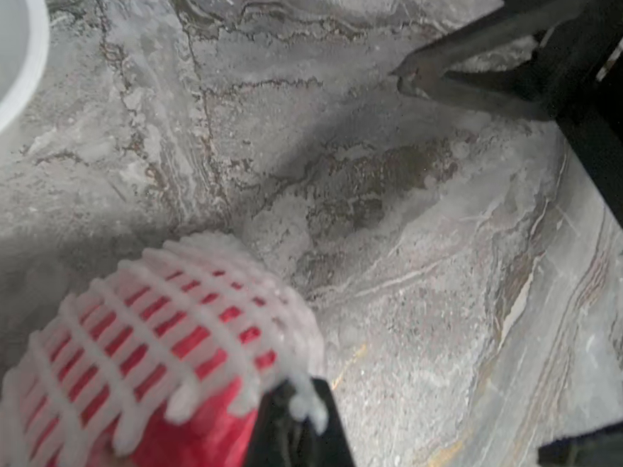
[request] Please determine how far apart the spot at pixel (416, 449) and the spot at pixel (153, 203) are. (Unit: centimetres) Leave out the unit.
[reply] 16.0
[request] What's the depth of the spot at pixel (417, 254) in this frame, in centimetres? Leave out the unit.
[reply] 26.9
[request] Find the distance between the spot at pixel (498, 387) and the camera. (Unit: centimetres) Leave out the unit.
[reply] 27.1
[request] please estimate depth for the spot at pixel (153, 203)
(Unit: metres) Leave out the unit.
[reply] 0.209
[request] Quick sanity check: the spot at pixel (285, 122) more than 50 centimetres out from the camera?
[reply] No
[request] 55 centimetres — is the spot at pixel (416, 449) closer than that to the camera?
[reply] Yes
